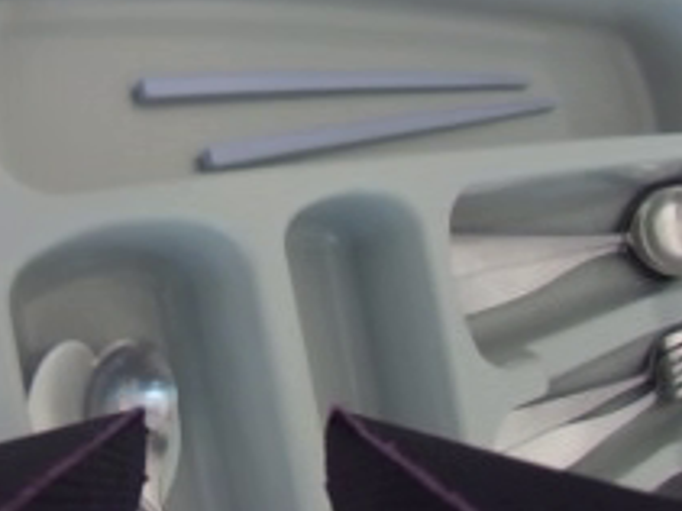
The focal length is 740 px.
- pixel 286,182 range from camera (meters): 0.18
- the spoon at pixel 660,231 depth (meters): 0.32
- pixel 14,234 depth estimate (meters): 0.15
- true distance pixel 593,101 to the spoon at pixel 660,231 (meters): 0.07
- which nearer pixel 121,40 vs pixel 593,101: pixel 121,40
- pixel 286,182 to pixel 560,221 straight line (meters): 0.16
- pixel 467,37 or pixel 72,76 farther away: pixel 467,37
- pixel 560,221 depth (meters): 0.30
